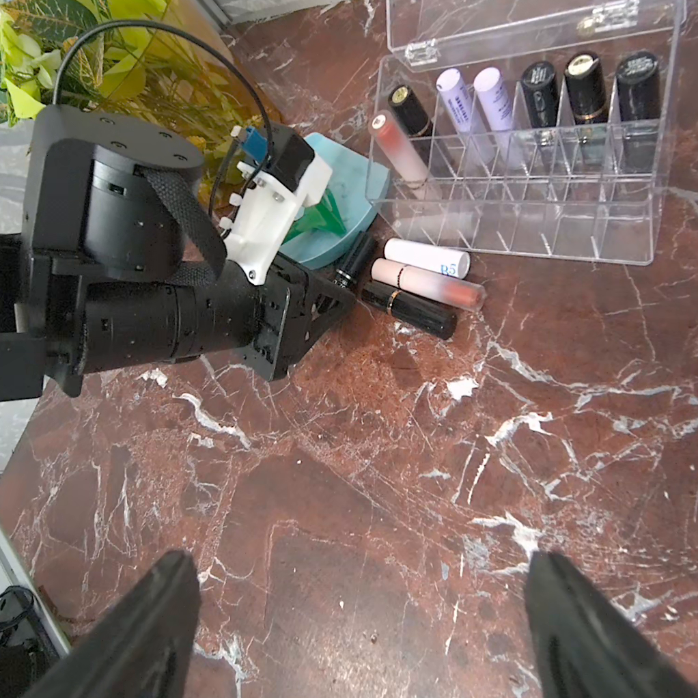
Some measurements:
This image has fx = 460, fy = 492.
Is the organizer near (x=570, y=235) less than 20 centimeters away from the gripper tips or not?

No

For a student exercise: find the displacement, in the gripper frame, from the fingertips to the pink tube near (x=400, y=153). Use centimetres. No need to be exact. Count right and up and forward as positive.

[3, 3, 28]

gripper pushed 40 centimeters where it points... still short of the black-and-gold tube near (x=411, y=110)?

No

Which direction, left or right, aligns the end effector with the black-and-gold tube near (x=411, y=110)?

right

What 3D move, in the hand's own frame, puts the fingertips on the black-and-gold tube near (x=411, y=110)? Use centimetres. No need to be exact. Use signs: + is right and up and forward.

[3, 6, 29]

